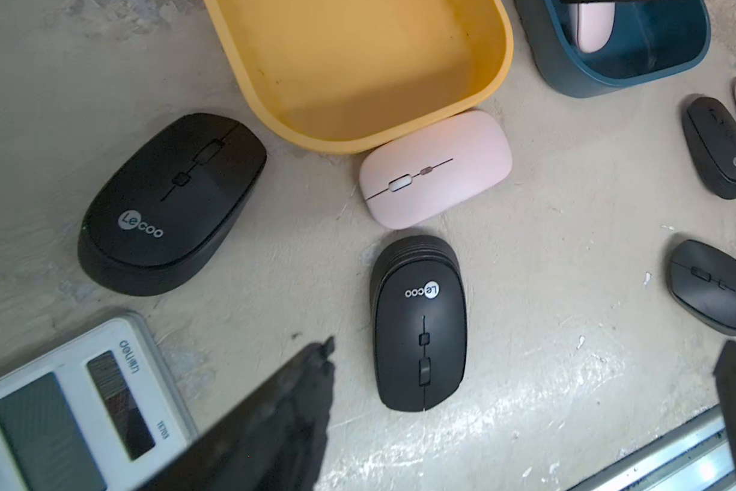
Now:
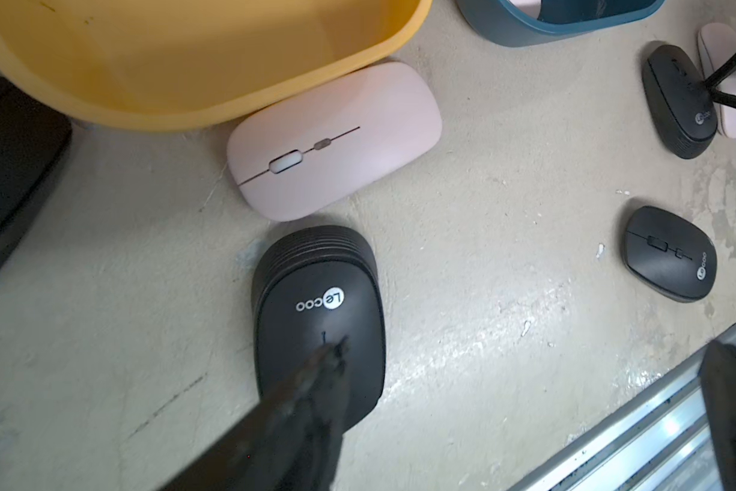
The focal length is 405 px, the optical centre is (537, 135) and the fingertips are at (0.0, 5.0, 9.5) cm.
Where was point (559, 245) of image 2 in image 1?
[610, 270]
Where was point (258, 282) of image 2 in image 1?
[375, 276]
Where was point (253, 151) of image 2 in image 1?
[377, 175]
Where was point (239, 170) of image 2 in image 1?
[367, 188]
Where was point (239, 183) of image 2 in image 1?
[366, 198]
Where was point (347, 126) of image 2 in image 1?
[444, 158]
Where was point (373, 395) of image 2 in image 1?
[456, 376]
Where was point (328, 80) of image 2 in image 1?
[431, 123]
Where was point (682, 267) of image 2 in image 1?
[726, 298]
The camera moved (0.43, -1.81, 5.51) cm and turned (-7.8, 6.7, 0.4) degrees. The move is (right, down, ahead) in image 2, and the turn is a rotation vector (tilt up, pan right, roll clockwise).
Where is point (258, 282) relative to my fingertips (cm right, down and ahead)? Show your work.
Same point in image 1: (375, 276)
Lens distortion: small
With the camera's turn undone = (375, 276) rotated by (7.8, -6.7, -0.4) degrees = (325, 224)
Parallax in x = 325 - 258 = 67 px
Pixels from centre = 325 - 537 = -212 px
Depth = (focal length · move right - pixels from centre · move ahead) / parallax = (405 · 0.43 - (-212) · 5.51) / 67 = (174.15 - (-1168.12)) / 67 = 1342.27 / 67 = 20.0 cm
Right of the camera ≈ -13.8 cm
Down from the camera ≈ 6.8 cm
Offset = (right, down, depth) - fingertips = (-13.8, 6.8, 20.0) - (0.0, 5.0, 9.5) = (-13.8, 1.8, 10.5) cm
Between the fingers? no
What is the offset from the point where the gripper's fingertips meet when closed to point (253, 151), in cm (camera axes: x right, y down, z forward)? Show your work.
Same point in image 1: (377, 175)
Lens distortion: small
With the camera's turn undone = (377, 175) rotated by (7.8, -6.7, -0.4) degrees = (320, 122)
Parallax in x = 320 - 253 = 67 px
Pixels from centre = 320 - 537 = -217 px
Depth = (focal length · move right - pixels from centre · move ahead) / parallax = (405 · 0.43 - (-217) · 5.51) / 67 = (174.15 - (-1195.67)) / 67 = 1369.82 / 67 = 20.4 cm
Right of the camera = (x - centre x) · depth / focal length = (253 - 537) · 20.4 / 405 = -14.3 cm
Down from the camera = (y - centre y) · depth / focal length = (151 - 135) · 20.4 / 405 = 0.8 cm
Offset = (right, down, depth) - fingertips = (-14.3, 0.8, 20.4) - (0.0, 5.0, 9.5) = (-14.3, -4.2, 10.9) cm
Between the fingers? no
